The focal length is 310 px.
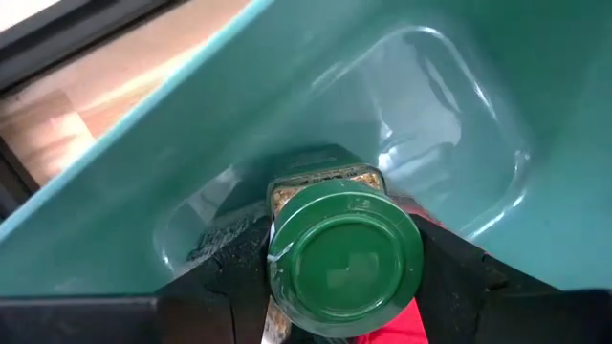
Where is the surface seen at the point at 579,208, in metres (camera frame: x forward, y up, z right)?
(0.173, -0.019, 0.153)

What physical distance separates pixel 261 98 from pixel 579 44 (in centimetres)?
14.7

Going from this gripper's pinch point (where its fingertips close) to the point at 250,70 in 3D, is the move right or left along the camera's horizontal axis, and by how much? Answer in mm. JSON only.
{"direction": "left", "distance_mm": 31}

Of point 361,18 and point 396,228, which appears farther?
point 361,18

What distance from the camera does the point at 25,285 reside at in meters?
0.114

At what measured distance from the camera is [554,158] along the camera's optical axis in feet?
0.602

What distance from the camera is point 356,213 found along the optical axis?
0.278 feet

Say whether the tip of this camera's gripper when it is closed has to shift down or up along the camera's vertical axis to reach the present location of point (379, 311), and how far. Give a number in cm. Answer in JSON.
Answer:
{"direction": "down", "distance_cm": 2.0}

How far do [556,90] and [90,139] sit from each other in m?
0.268

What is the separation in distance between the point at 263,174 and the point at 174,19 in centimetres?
10.3

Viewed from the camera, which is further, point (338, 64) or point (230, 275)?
point (338, 64)

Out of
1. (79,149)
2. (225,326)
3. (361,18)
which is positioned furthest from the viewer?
(79,149)

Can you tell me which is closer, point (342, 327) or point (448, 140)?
point (342, 327)

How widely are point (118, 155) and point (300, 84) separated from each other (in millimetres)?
112

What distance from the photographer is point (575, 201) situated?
0.176 meters

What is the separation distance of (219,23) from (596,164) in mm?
219

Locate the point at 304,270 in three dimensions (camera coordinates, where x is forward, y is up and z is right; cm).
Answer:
(8.5, -2.6, -0.1)

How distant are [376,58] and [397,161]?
6.3cm

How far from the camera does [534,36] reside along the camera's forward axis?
0.148m

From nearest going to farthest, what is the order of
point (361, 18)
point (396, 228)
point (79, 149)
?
point (396, 228) < point (361, 18) < point (79, 149)

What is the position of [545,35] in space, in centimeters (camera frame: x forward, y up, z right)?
(14.3, 6.5, 11.1)

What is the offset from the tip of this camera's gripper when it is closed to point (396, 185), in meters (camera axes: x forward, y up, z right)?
(0.089, 0.012, 0.046)

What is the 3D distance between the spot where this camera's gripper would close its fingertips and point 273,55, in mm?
67

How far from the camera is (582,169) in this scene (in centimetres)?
16.9

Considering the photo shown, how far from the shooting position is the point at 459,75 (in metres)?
0.185

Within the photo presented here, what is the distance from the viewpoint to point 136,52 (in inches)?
7.08

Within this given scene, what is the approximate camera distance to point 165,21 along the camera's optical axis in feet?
0.579
